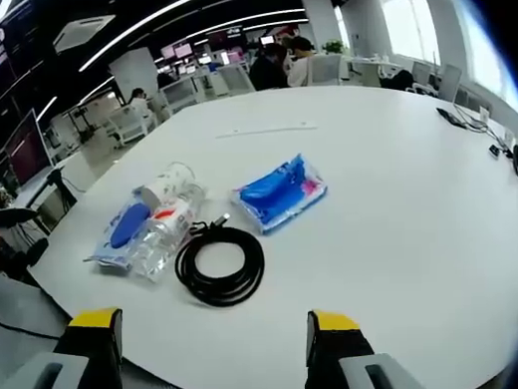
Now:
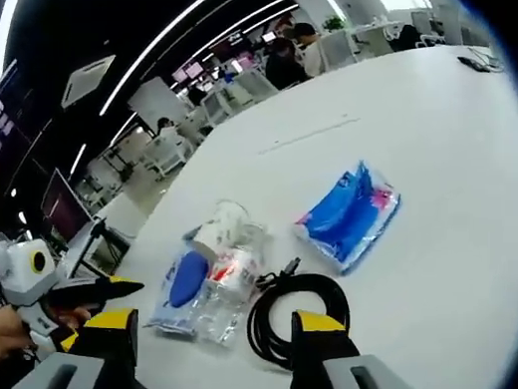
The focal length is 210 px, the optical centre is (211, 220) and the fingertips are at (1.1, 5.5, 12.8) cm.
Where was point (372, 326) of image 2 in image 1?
[283, 279]
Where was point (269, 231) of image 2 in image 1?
[208, 195]
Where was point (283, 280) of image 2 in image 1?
[212, 231]
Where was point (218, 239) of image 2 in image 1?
[164, 190]
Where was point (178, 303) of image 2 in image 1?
[118, 245]
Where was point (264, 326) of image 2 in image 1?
[190, 265]
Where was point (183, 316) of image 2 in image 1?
[121, 254]
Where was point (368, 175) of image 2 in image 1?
[302, 166]
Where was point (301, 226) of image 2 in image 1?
[236, 193]
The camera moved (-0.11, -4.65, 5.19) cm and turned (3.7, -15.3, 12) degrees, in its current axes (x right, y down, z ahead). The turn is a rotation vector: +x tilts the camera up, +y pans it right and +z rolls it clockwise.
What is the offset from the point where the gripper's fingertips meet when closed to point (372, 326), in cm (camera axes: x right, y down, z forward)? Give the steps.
Match in image 1: (283, 279)
Lens distortion: too large to triangulate
Estimated depth ≈ 13.4 cm
Right of the camera ≈ 15.0 cm
Down from the camera ≈ 9.9 cm
From the fingertips = (right, down, depth) - fingertips = (15.0, 9.9, 13.4) - (1.1, 5.5, 12.8) = (13.9, 4.4, 0.6) cm
If I closed now, would that point be between the fingertips? no
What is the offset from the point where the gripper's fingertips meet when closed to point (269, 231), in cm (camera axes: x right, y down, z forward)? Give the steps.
Match in image 1: (208, 195)
Lens distortion: small
Without the rotation = (208, 195) rotated by (-3.7, 15.3, -12) degrees = (261, 203)
Parallax in y = 203 - 231 = -28 px
Pixels from centre = 203 - 220 = -17 px
Depth = (focal length · move down - pixels from centre · move ahead) / parallax = (210 · (-4.65) - (-17) · 5.19) / (-28) = (-976.5 - (-88.23)) / (-28) = -888.27 / (-28) = 31.7 cm
Right of the camera ≈ 9.0 cm
Down from the camera ≈ 1.8 cm
From the fingertips = (right, down, depth) - fingertips = (9.0, 1.8, 31.7) - (1.1, 5.5, 12.8) = (7.9, -3.7, 18.9) cm
If I closed now, would that point be between the fingertips? no
